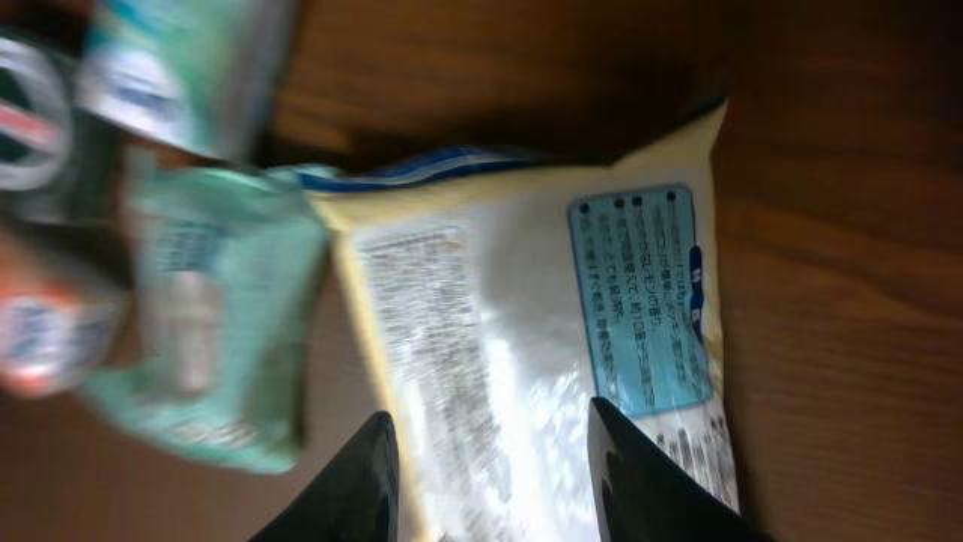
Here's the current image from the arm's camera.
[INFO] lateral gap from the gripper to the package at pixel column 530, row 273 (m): right: 0.014
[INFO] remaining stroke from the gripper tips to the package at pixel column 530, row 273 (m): 0.048
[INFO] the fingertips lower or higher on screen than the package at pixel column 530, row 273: lower
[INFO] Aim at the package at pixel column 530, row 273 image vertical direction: up
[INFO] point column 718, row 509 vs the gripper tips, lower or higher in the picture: lower
